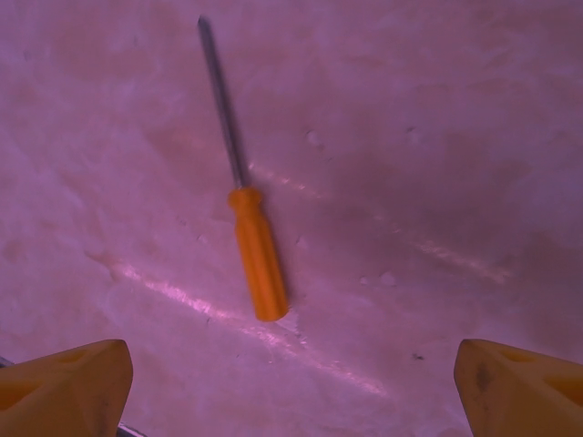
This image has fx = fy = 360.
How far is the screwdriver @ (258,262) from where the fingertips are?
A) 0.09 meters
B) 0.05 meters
A) 0.09 meters
